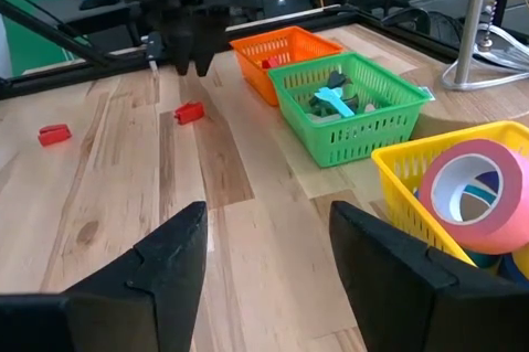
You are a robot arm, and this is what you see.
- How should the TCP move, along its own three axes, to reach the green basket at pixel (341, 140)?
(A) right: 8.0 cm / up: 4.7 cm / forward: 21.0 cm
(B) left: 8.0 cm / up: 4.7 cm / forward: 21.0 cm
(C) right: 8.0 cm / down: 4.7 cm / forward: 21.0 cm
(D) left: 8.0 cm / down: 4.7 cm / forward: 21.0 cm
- (C)
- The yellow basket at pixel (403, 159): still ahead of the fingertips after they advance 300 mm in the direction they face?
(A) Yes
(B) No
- (B)
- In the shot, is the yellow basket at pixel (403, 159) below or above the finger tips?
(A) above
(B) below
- (A)
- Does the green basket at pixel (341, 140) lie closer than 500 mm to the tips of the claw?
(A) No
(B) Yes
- (B)
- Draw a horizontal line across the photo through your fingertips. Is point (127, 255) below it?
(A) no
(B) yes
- (B)
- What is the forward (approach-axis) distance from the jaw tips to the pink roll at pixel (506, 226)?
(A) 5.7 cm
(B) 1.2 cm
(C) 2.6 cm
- (A)
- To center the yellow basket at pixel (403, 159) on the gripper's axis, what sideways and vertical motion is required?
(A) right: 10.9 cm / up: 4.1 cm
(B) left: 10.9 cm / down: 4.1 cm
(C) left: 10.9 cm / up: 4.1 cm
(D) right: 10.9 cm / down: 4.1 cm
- (D)
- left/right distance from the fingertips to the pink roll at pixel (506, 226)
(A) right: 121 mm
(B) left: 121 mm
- (A)
